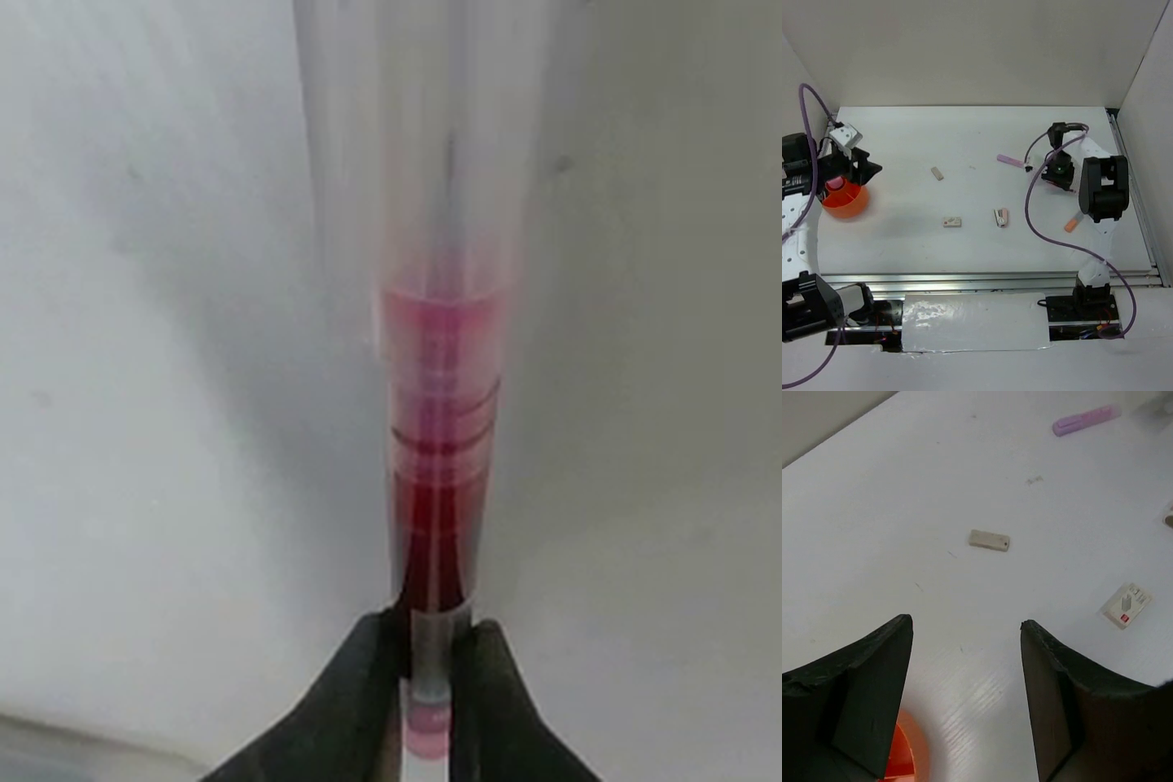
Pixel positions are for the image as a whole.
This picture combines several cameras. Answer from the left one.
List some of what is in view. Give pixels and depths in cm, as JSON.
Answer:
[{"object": "red pen", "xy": [427, 358], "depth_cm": 11.5}]

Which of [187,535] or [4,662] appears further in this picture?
[4,662]

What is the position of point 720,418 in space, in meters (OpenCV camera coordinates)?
(0.038, 0.003, 0.128)

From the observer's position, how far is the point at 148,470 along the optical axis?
0.142 metres

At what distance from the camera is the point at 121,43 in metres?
0.098

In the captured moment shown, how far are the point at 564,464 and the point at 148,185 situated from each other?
0.058 m

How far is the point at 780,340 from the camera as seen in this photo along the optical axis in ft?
0.386

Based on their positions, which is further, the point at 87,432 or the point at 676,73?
the point at 87,432

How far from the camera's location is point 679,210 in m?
0.106

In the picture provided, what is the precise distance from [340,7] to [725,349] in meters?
0.054

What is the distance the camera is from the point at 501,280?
112 mm

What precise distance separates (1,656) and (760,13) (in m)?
0.149

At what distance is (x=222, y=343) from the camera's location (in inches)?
4.89

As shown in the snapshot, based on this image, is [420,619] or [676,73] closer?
[676,73]

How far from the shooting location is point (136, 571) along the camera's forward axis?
160mm

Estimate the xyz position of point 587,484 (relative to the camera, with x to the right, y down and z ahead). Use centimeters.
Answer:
(2.4, 1.2, 13.8)

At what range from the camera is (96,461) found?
0.142 metres

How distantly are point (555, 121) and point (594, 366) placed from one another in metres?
0.032
